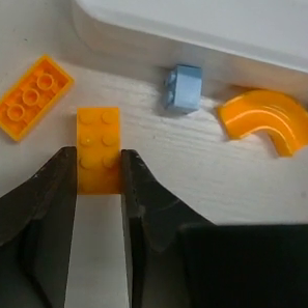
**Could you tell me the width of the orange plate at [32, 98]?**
17 mm

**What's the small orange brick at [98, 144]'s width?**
16 mm

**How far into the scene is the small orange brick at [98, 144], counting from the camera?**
151 mm

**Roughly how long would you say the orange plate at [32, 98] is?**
33 mm

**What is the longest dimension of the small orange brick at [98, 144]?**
32 mm

